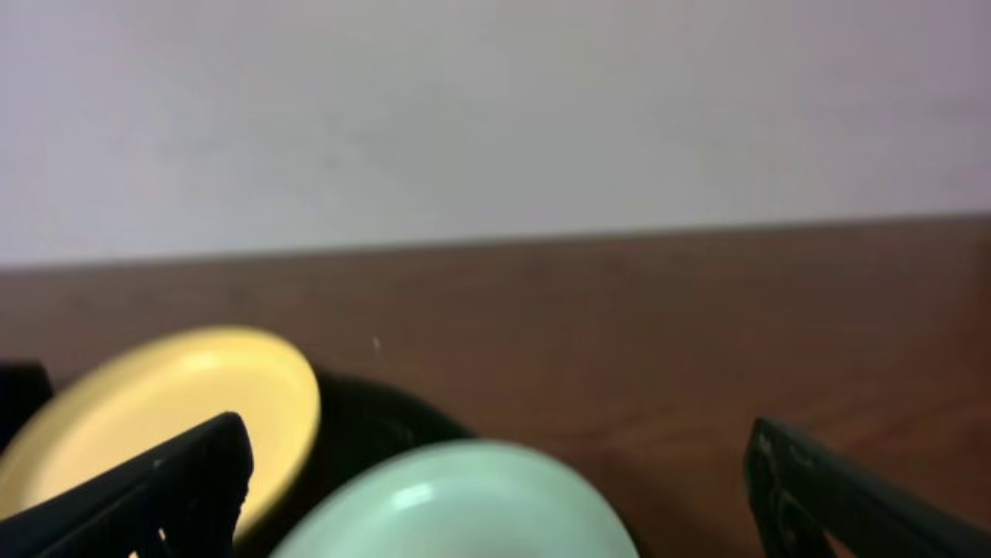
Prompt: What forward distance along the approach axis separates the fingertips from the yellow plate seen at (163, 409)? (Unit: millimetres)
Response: about 207 millimetres

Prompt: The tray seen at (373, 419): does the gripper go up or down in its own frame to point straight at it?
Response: down

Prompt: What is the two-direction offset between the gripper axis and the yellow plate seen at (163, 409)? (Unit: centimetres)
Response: left: 23.2 centimetres, down: 16.0 centimetres

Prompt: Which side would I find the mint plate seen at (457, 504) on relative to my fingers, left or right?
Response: left

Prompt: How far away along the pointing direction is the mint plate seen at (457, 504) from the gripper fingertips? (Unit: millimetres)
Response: about 123 millimetres

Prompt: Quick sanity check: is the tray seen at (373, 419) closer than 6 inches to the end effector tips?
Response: no

